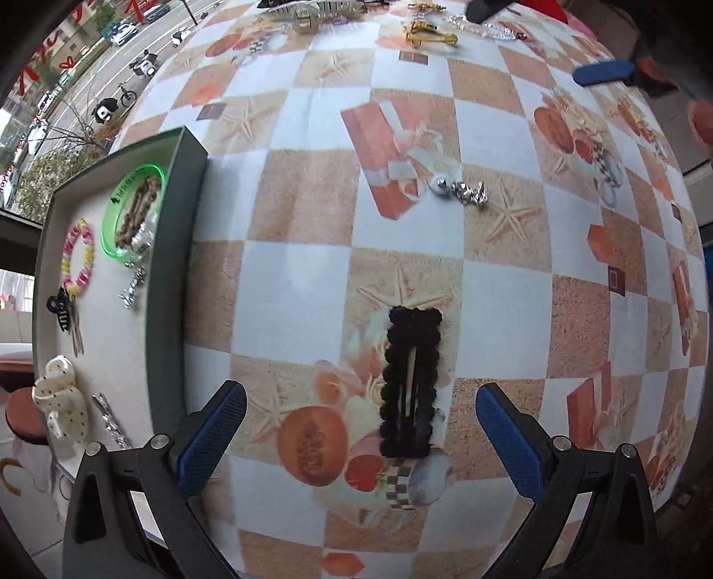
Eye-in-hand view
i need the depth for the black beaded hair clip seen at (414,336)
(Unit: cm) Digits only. 13.9
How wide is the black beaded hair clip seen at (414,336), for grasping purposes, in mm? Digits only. 27
